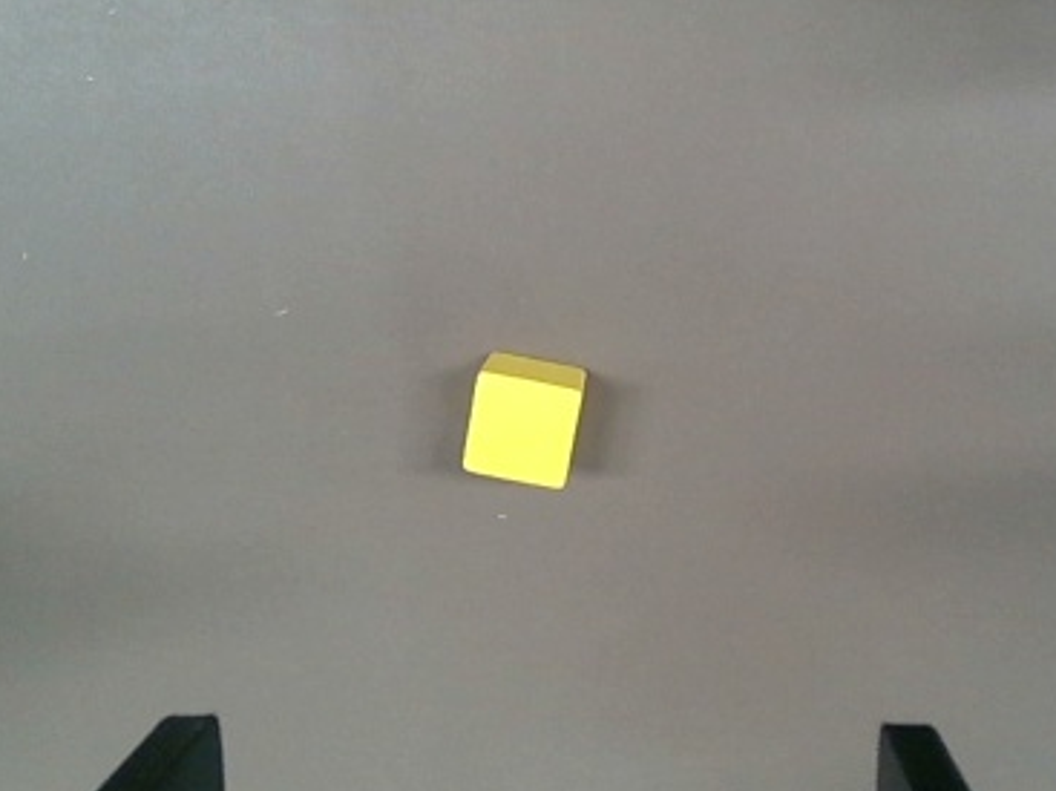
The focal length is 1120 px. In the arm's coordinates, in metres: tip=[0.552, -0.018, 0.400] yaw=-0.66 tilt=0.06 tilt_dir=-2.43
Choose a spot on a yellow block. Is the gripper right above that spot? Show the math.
Yellow block: pixel (528, 401)
Where the gripper would land: (613, 328)
Gap right in the picture ≈ -0.040 m
Gap up in the picture ≈ -0.027 m
Picture right, in the arm's axes = (cos(yaw), sin(yaw)) = (cos(-0.66), sin(-0.66)) = (0.790, -0.613)
Picture up, in the arm's axes = (-sin(yaw), cos(yaw)) = (0.613, 0.790)
Move = gap right × picture right + gap up × picture up = -0.040 × (0.790, -0.613) + (-0.027) × (0.613, 0.790) = (-0.048, 0.003) m
Target = tip + move = (0.552, -0.018) + (-0.048, 0.003) = (0.504, -0.015) m
Length of the move = √((-0.048)² + 0.003²) = 0.048 m
Lined up (within 0.02 m)? 0.048 ≥ 0.02, so no
